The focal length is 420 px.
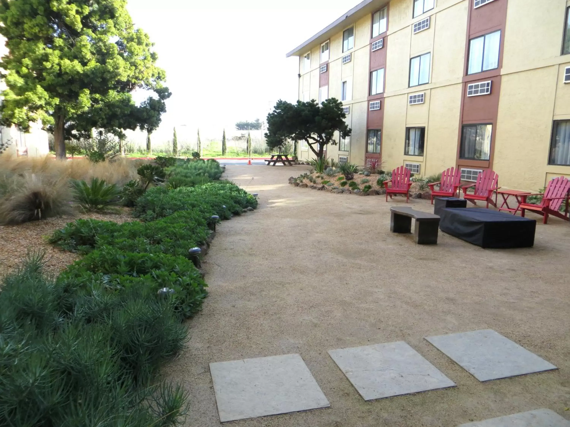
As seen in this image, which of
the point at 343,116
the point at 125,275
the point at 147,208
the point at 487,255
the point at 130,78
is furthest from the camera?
the point at 343,116

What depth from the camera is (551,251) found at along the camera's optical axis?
608 centimetres

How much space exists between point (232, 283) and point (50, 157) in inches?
317

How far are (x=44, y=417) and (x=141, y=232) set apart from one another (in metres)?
3.63

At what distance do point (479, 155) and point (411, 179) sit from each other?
7.17ft

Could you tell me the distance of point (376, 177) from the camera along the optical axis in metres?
13.9

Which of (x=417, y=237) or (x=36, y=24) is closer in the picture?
(x=417, y=237)

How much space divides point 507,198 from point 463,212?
512 cm

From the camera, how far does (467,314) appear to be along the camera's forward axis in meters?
3.83

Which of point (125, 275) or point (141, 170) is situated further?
point (141, 170)

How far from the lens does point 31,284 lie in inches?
117

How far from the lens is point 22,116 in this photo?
14422 mm

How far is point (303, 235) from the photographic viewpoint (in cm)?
709

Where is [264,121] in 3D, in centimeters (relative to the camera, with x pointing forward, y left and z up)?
(5916, 289, 1286)

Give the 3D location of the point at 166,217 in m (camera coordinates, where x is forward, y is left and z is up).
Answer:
(6.40, 1.80, -0.06)

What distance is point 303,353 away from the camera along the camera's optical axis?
122 inches

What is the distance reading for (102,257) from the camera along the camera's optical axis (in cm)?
406

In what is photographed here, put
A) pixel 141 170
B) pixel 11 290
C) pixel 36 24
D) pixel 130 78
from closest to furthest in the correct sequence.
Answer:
1. pixel 11 290
2. pixel 141 170
3. pixel 36 24
4. pixel 130 78

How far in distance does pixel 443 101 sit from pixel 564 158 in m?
5.18

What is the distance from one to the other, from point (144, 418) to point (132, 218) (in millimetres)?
5789

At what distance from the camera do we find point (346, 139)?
22859mm

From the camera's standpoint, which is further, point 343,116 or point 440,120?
point 343,116

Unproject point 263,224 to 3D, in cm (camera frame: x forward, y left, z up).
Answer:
(805, 41, -20)
